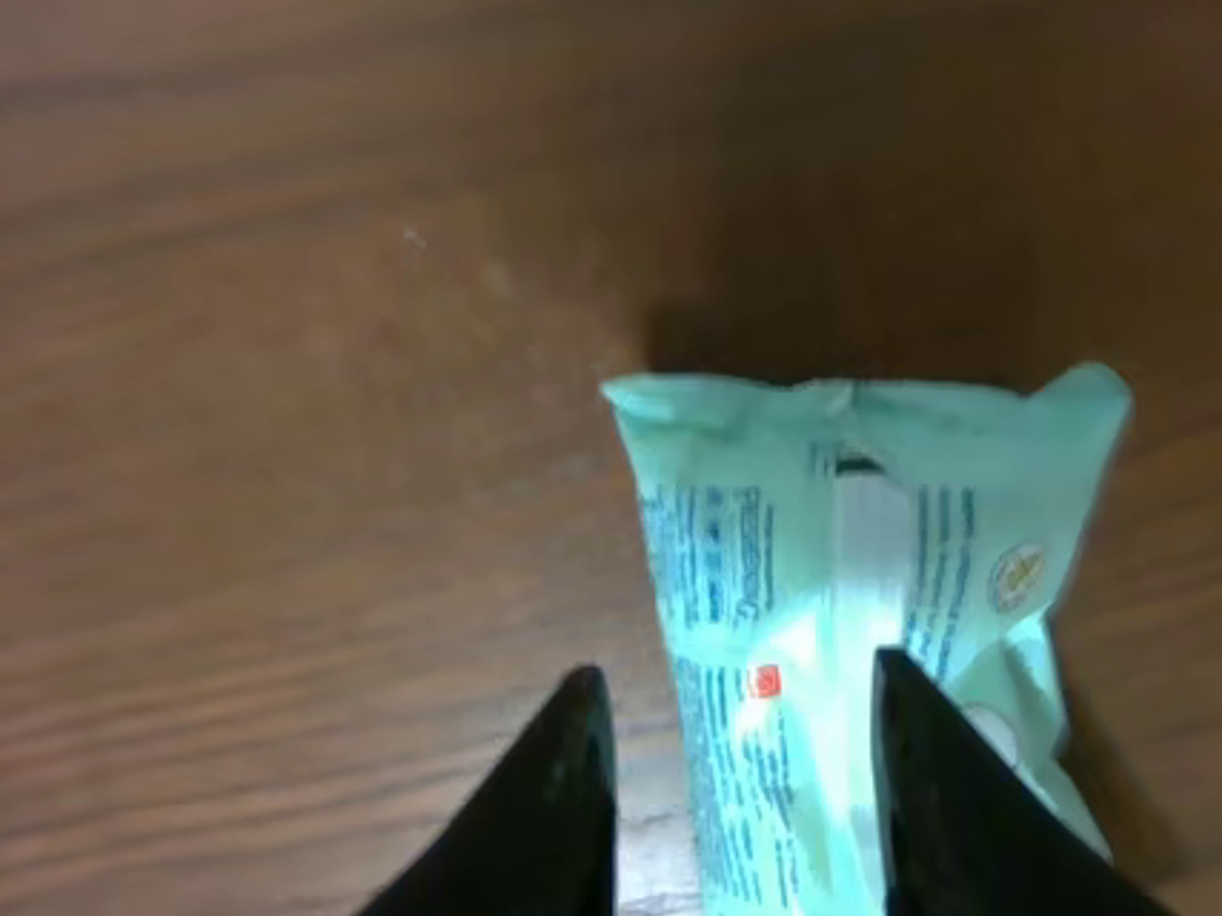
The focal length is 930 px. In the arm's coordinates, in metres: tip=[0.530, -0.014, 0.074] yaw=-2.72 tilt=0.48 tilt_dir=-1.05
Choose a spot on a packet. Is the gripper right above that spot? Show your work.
Packet: at (851, 579)
Where the gripper would land: (732, 643)
Offset right in the image ≈ 0.018 m
Offset up in the image ≈ 0.011 m
Image right, in the arm's axes = (cos(yaw), sin(yaw)) = (cos(-2.72), sin(-2.72)) = (-0.912, -0.409)
Image up, in the arm's axes = (-sin(yaw), cos(yaw)) = (0.409, -0.912)
Move = offset right * image right + offset up * image up = 0.018 * (-0.912, -0.409) + 0.011 * (0.409, -0.912) = (-0.012, -0.017) m
Target = tip + move = (0.530, -0.014) + (-0.012, -0.017) = (0.518, -0.031) m
Length of the move = sqrt((-0.012)^2 + (-0.017)^2) = 0.021 m
Lined up (within 0.02 m)? 0.021 >= 0.02, so no
